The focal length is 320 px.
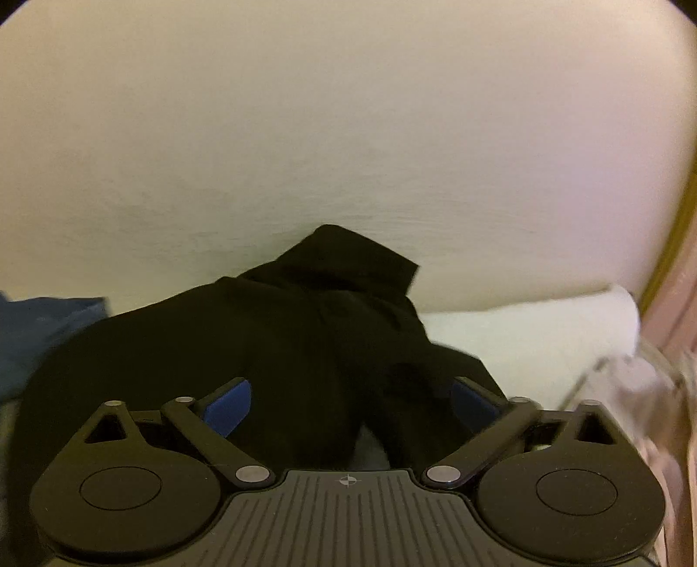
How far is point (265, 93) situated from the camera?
312 mm

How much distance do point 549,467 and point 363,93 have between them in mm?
417

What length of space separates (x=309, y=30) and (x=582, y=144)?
589mm

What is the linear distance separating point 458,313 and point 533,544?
488mm

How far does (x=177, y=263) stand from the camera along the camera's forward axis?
396mm

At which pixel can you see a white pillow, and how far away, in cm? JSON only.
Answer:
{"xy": [523, 340], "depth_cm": 50.0}

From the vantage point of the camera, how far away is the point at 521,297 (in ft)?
2.23

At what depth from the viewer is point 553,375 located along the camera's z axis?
500mm

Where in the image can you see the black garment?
[262, 340]

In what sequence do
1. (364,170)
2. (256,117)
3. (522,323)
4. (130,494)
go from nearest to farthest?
(130,494)
(256,117)
(364,170)
(522,323)

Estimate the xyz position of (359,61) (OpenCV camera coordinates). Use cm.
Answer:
(1.9, -29.4, 31.9)

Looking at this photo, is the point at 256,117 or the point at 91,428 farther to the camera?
the point at 256,117

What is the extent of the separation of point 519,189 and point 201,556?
0.63 meters

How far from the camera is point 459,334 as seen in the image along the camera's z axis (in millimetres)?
468

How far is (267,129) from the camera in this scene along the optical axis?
1.113 ft

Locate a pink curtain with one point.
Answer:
(680,305)

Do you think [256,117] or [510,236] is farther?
[510,236]

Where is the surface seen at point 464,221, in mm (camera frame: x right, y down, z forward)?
(203, -134, 510)

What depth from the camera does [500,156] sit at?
0.46 metres

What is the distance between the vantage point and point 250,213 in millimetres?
393
